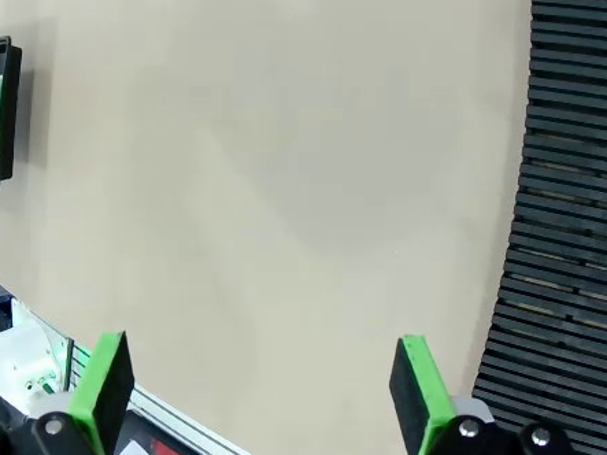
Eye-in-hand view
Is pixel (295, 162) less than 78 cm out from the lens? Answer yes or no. yes
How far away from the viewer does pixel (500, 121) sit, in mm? about 274 mm
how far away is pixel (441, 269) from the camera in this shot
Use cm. about 30.5 cm
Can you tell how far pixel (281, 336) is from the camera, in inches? about 15.0 in
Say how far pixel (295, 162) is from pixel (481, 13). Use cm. about 16.8 cm
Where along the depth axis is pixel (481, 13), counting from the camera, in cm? about 26.9 cm
